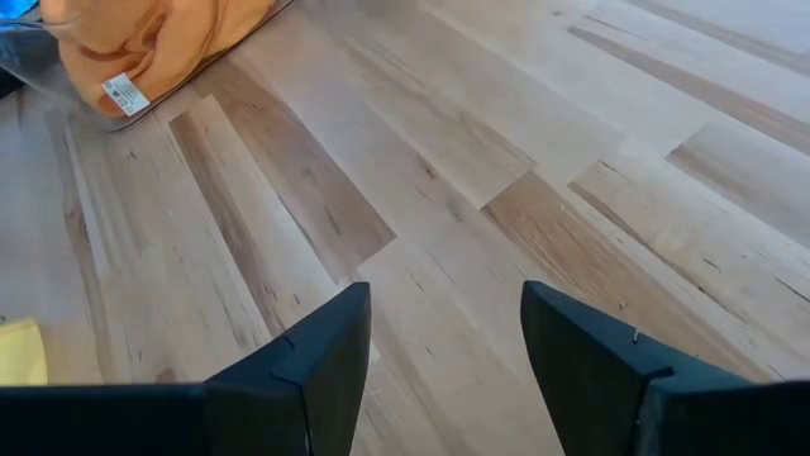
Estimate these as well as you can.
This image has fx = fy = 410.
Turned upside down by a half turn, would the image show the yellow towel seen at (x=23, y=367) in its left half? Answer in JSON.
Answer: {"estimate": "no"}
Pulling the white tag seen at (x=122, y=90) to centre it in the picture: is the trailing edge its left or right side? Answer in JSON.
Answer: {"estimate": "left"}
